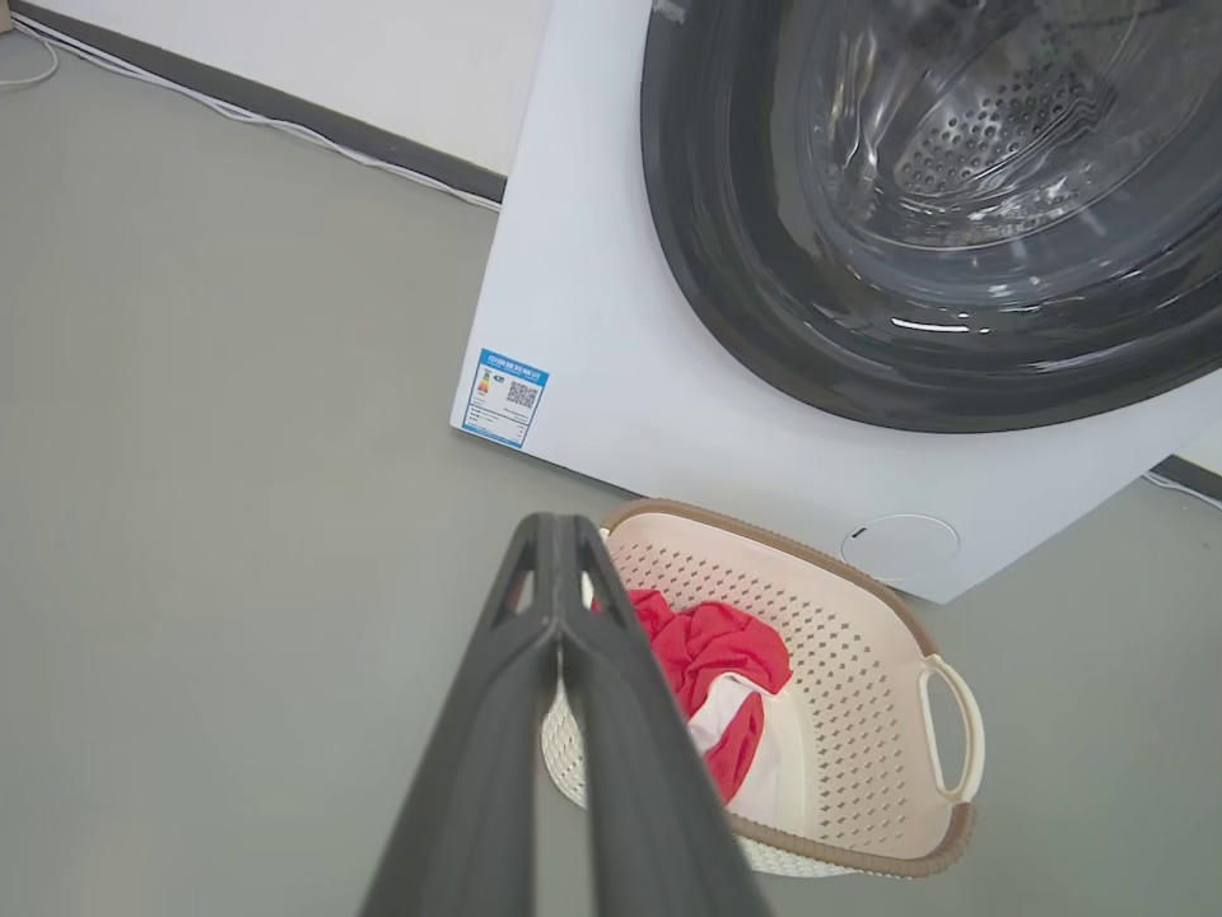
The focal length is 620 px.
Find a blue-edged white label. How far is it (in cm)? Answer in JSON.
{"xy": [509, 383], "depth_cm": 59.5}
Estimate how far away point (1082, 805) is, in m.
0.598
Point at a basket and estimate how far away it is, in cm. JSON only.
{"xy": [871, 813], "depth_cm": 46.4}
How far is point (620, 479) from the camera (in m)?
0.659
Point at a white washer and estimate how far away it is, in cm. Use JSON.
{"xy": [605, 383], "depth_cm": 57.0}
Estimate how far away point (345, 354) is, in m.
0.714
